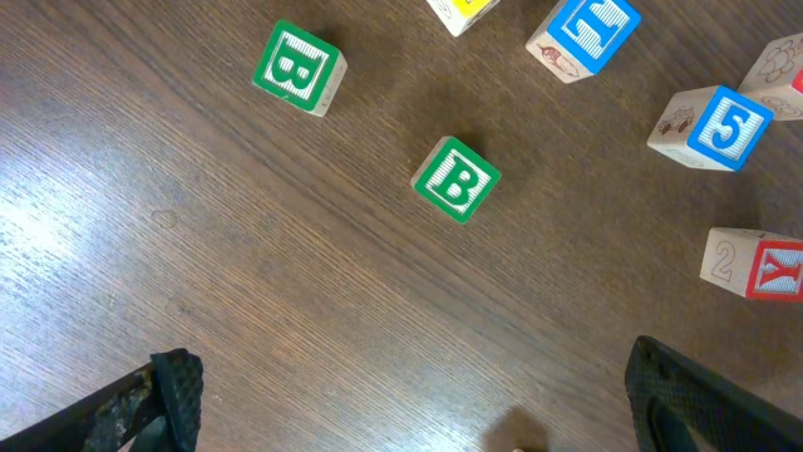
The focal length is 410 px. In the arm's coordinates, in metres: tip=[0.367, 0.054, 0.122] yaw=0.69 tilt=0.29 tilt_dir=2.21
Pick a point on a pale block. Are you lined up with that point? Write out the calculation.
Pale block: at (750, 258)
Going straight down, the gripper lands at: (397, 247)
Offset right in the image: about 0.175 m
Offset up in the image: about 0.002 m
Image right, in the arm's axes = (cos(yaw), sin(yaw)) = (cos(0.69), sin(0.69)) = (0.771, 0.637)
Image up, in the arm's axes = (-sin(yaw), cos(yaw)) = (-0.637, 0.771)
Move = offset right * image right + offset up * image up = 0.175 * (0.771, 0.637) + 0.002 * (-0.637, 0.771) = (0.134, 0.113) m
Target = tip + move = (0.367, 0.054) + (0.134, 0.113) = (0.501, 0.167) m
Distance to move = sqrt(0.134^2 + 0.113^2) = 0.175 m
Lined up (within 0.02 m)? 0.175 >= 0.02, so no
